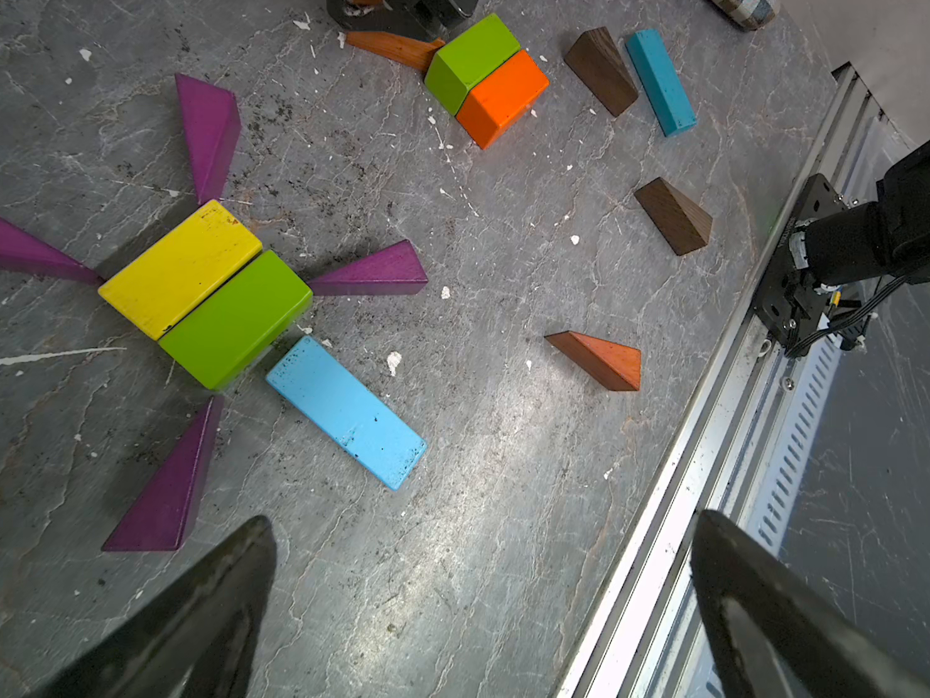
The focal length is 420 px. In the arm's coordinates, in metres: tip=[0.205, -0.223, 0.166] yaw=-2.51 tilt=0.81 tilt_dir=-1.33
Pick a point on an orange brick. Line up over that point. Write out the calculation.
Orange brick: at (503, 97)
Where the gripper would land: (383, 478)
Error right in the picture ≈ 0.061 m
Error up in the picture ≈ 0.221 m
Picture right, in the arm's axes = (cos(yaw), sin(yaw)) = (cos(-2.51), sin(-2.51)) = (-0.807, -0.590)
Picture up, in the arm's axes = (-sin(yaw), cos(yaw)) = (0.590, -0.807)
Move = error right × picture right + error up × picture up = 0.061 × (-0.807, -0.590) + 0.221 × (0.590, -0.807) = (0.081, -0.214) m
Goal = tip + move = (0.205, -0.223) + (0.081, -0.214) = (0.286, -0.437) m
Length of the move = √(0.081² + (-0.214)²) = 0.229 m
Lined up already (within 0.02 m)? 0.229 ≥ 0.02, so no
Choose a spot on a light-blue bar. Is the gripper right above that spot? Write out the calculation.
Light-blue bar: at (345, 410)
Where the gripper would land: (383, 478)
Error right in the picture ≈ -0.021 m
Error up in the picture ≈ 0.032 m
Picture right, in the arm's axes = (cos(yaw), sin(yaw)) = (cos(-2.51), sin(-2.51)) = (-0.807, -0.590)
Picture up, in the arm's axes = (-sin(yaw), cos(yaw)) = (0.590, -0.807)
Move = error right × picture right + error up × picture up = -0.021 × (-0.807, -0.590) + 0.032 × (0.590, -0.807) = (0.036, -0.013) m
Goal = tip + move = (0.205, -0.223) + (0.036, -0.013) = (0.241, -0.236) m
Length of the move = √(0.036² + (-0.013)²) = 0.038 m
Lined up (within 0.02 m)? 0.038 ≥ 0.02, so no
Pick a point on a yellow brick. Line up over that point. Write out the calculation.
Yellow brick: at (179, 268)
Where the gripper would land: (383, 478)
Error right in the picture ≈ -0.098 m
Error up in the picture ≈ 0.088 m
Picture right, in the arm's axes = (cos(yaw), sin(yaw)) = (cos(-2.51), sin(-2.51)) = (-0.807, -0.590)
Picture up, in the arm's axes = (-sin(yaw), cos(yaw)) = (0.590, -0.807)
Move = error right × picture right + error up × picture up = -0.098 × (-0.807, -0.590) + 0.088 × (0.590, -0.807) = (0.131, -0.013) m
Goal = tip + move = (0.205, -0.223) + (0.131, -0.013) = (0.336, -0.236) m
Length of the move = √(0.131² + (-0.013)²) = 0.132 m
Lined up already (within 0.02 m)? 0.132 ≥ 0.02, so no
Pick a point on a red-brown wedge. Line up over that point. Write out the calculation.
Red-brown wedge: at (596, 359)
Where the gripper would land: (383, 478)
Error right in the picture ≈ 0.132 m
Error up in the picture ≈ 0.065 m
Picture right, in the arm's axes = (cos(yaw), sin(yaw)) = (cos(-2.51), sin(-2.51)) = (-0.807, -0.590)
Picture up, in the arm's axes = (-sin(yaw), cos(yaw)) = (0.590, -0.807)
Move = error right × picture right + error up × picture up = 0.132 × (-0.807, -0.590) + 0.065 × (0.590, -0.807) = (-0.068, -0.130) m
Goal = tip + move = (0.205, -0.223) + (-0.068, -0.130) = (0.137, -0.353) m
Length of the move = √((-0.068)² + (-0.130)²) = 0.147 m
Lined up already (within 0.02 m)? 0.147 ≥ 0.02, so no
